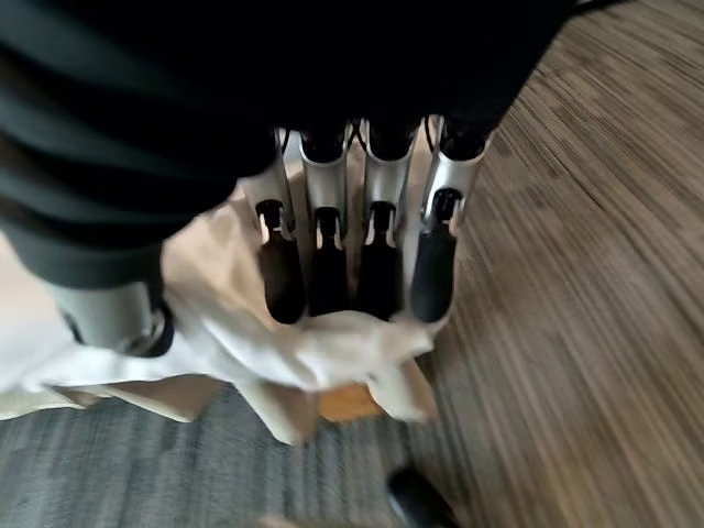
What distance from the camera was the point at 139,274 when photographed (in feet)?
0.369

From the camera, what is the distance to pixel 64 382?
0.167 metres

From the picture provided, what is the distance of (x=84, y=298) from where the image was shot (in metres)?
0.110

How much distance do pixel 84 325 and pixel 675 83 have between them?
1.323 m

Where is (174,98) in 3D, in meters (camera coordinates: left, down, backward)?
(0.030, -0.034, -0.064)

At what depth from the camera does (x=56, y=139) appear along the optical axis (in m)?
0.066

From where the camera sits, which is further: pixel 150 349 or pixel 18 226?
pixel 150 349

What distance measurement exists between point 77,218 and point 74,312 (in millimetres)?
49

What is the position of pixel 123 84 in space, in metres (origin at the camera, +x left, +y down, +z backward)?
(0.037, -0.034, -0.060)

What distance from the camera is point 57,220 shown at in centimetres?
8.5

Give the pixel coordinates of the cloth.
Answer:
[318,351]

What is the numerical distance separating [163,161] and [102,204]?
1.8 centimetres

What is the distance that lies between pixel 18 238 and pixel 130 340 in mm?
60

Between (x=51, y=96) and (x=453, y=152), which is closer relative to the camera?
(x=51, y=96)

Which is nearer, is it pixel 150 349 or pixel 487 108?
pixel 487 108

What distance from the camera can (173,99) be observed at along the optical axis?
0.212 feet

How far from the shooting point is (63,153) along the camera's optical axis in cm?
6.9

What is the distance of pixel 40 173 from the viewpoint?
0.073m
